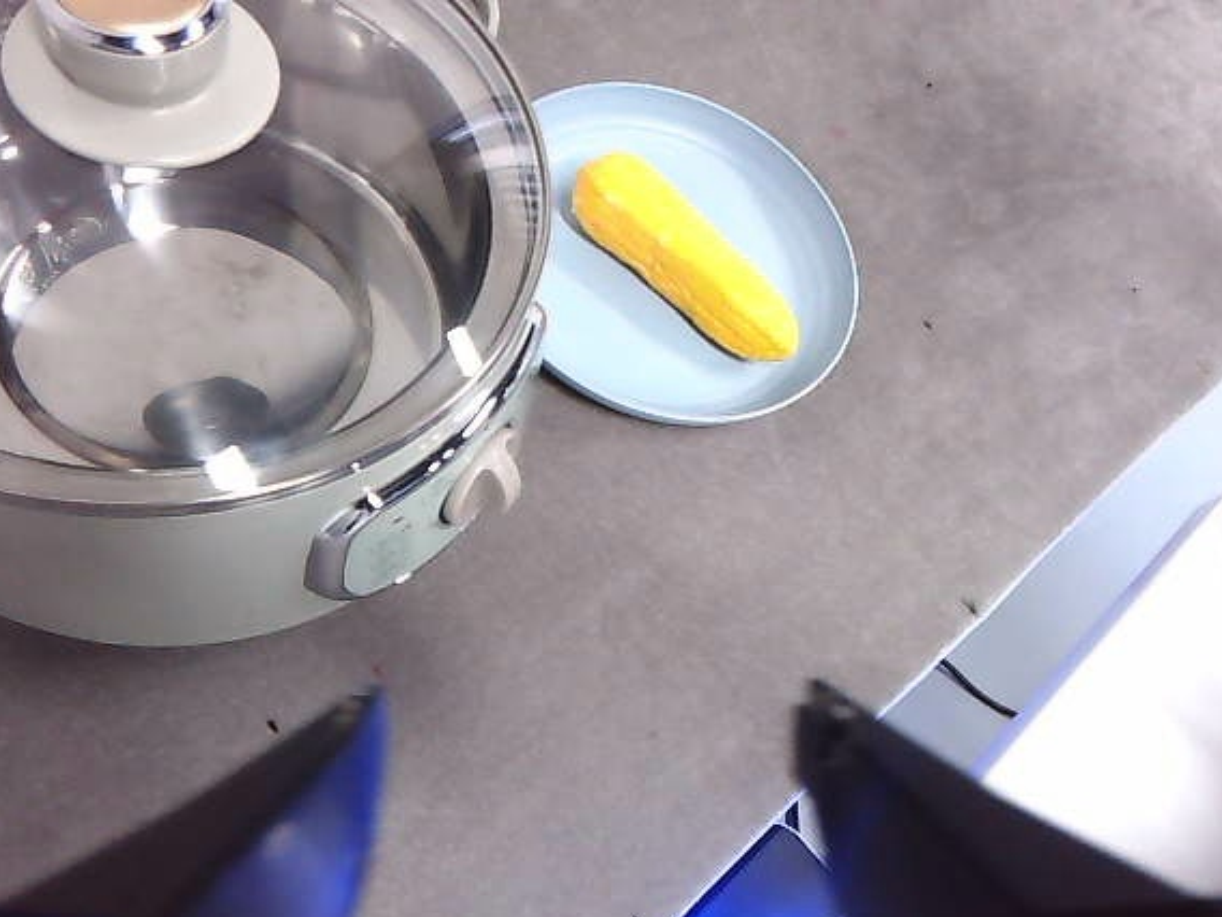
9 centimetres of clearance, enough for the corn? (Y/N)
Y.

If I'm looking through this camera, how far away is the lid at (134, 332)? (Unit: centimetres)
36.9 centimetres.

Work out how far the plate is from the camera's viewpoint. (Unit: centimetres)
46.9 centimetres.

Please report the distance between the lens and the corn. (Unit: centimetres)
46.2 centimetres.

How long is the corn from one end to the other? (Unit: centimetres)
13.4 centimetres.

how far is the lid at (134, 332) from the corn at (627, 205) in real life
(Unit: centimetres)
22.4 centimetres.

